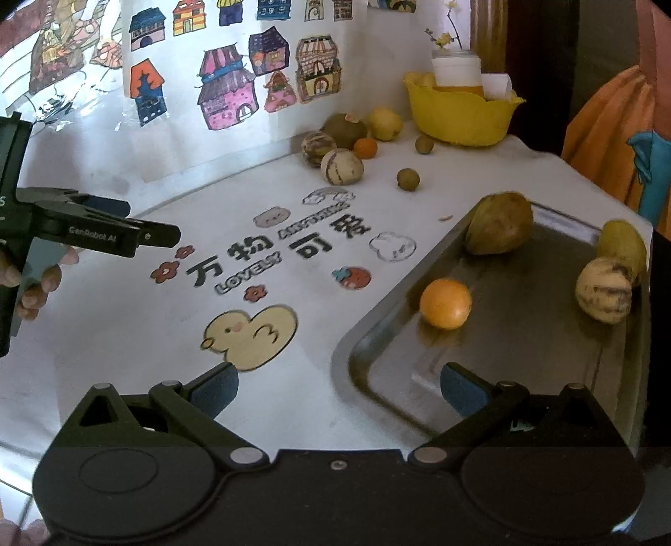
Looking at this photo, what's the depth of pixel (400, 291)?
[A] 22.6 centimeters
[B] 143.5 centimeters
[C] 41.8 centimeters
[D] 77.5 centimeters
A
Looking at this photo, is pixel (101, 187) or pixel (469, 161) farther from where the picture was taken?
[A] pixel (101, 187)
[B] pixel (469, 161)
B
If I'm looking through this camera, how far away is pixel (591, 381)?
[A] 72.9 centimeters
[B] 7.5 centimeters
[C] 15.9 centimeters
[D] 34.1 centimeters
C
